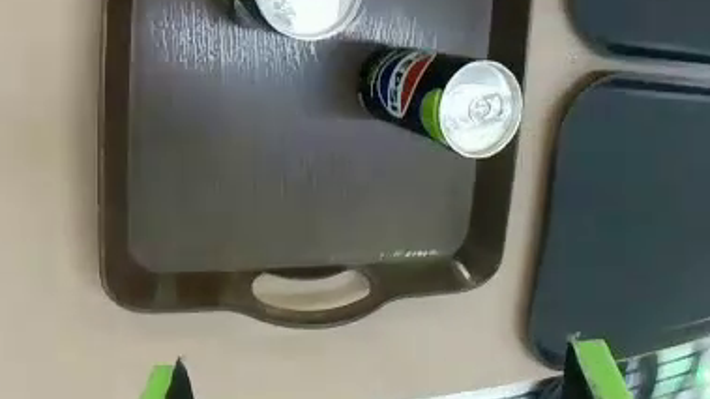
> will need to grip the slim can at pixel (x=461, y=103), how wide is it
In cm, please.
4.6cm
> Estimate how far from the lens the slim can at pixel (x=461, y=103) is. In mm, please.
342mm
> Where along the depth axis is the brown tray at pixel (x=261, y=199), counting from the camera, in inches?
17.6in
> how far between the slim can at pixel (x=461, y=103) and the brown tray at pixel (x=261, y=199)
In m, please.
0.163m
